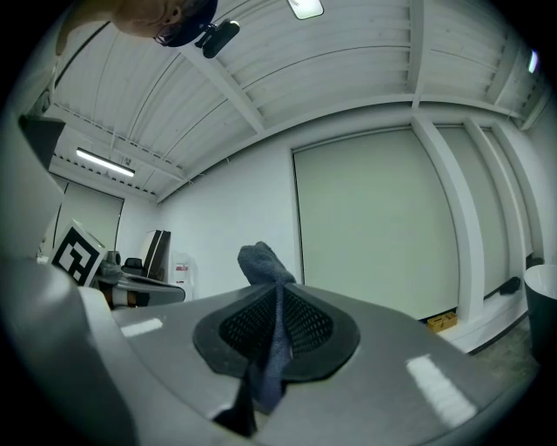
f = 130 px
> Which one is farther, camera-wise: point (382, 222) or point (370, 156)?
point (370, 156)
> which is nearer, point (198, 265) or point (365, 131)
point (365, 131)
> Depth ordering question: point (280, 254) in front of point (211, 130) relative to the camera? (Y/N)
Y
